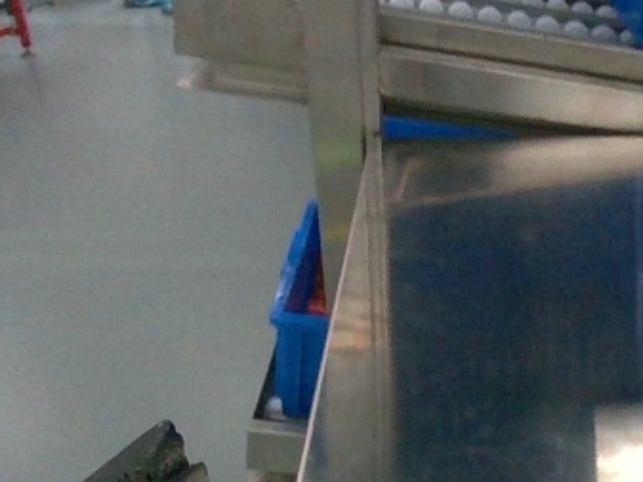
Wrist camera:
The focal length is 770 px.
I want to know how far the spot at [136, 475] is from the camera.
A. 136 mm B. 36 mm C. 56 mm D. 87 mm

D

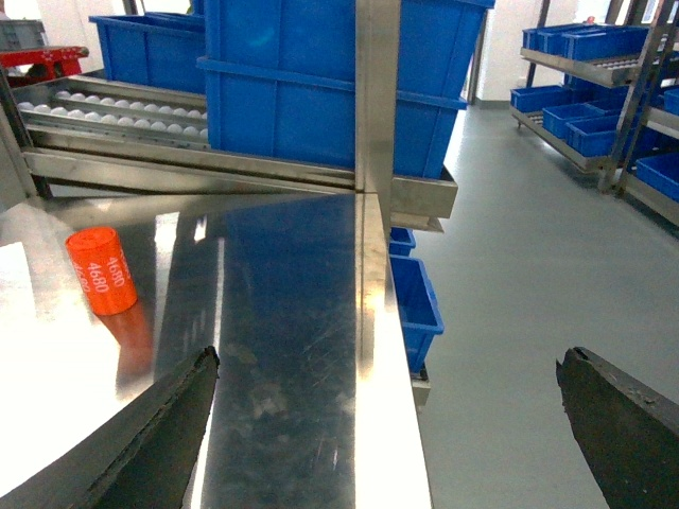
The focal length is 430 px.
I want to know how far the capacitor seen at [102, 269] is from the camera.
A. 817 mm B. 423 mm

B

